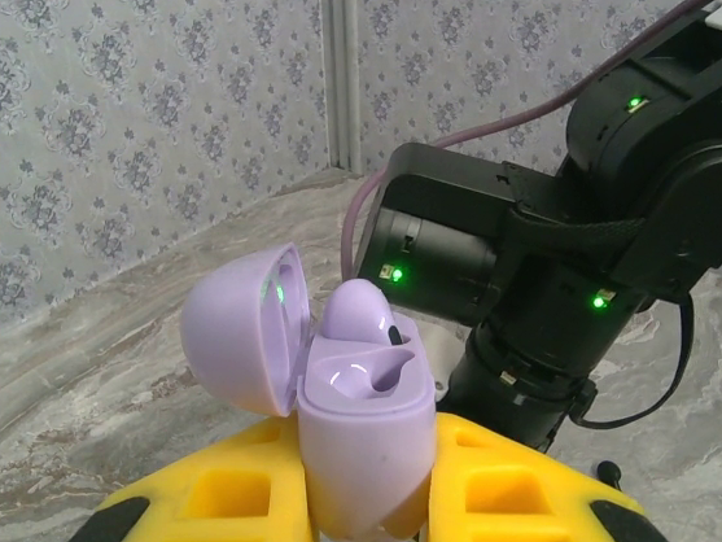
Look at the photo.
What's the z-distance of the spot at pixel [708, 511] from the camera (mm)? Answer in a sentence.

The camera depth at the spot at pixel [708, 511] is 345 mm.

Looking at this photo, what's the depth of the purple charging case at pixel [363, 428] (mm)? Answer in a sentence.

In camera coordinates, the purple charging case at pixel [363, 428] has a depth of 66 mm.

Which has the larger depth value, the spot at pixel [367, 87] or the spot at pixel [64, 62]? Answer in a sentence.

Ranking the spot at pixel [367, 87] and the spot at pixel [64, 62] by depth, the farther comes out as the spot at pixel [367, 87].

The spot at pixel [335, 269] closer than the spot at pixel [638, 75]?

no

